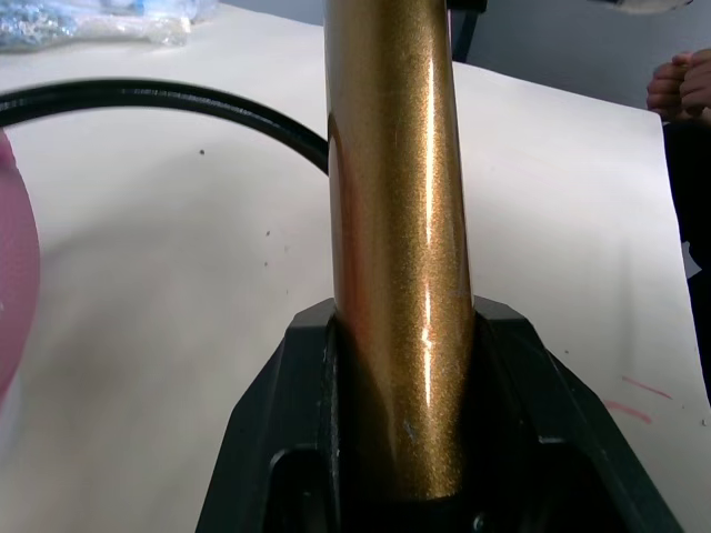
Measured from the camera, the gold barrel at column 396, row 222 is 0.074 meters away.
Measured from the camera, point column 379, row 78 is 0.078 meters away.
Checking point column 652, row 257 against point column 367, row 64, the one with less depth is point column 367, row 64.
The distance from the camera to point column 640, row 322 comes out to 0.242 meters.
The camera is separated from point column 430, row 398 by 0.067 meters.
In camera coordinates, point column 372, row 50 has a depth of 0.078 meters.
Point column 367, row 305 is at a depth of 0.072 meters.
